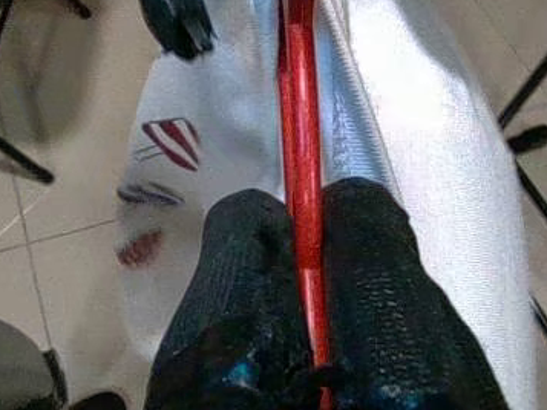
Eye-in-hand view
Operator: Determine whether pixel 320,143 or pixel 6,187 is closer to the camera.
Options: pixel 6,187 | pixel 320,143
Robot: pixel 320,143
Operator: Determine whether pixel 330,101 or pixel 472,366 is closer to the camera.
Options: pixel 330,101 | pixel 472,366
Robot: pixel 472,366
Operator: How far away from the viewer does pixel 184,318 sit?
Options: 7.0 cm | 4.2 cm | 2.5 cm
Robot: 7.0 cm
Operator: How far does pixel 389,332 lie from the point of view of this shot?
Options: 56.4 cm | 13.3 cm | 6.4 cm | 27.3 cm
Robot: 6.4 cm
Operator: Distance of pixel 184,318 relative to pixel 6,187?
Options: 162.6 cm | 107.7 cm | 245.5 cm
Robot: 107.7 cm
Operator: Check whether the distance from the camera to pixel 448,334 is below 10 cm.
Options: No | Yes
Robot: Yes
